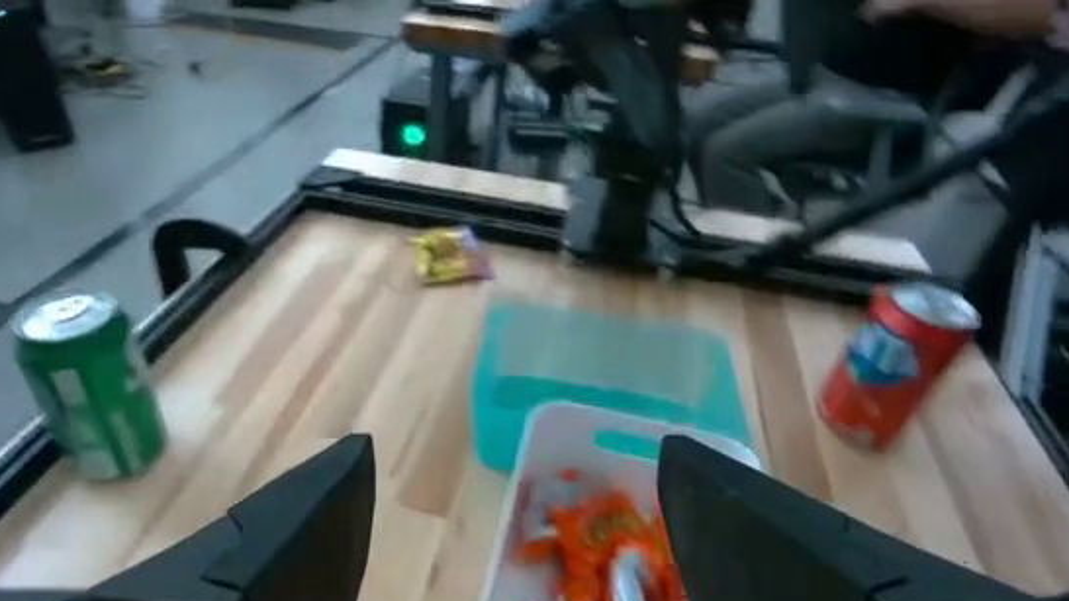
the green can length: 12.6 centimetres
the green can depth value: 36.1 centimetres
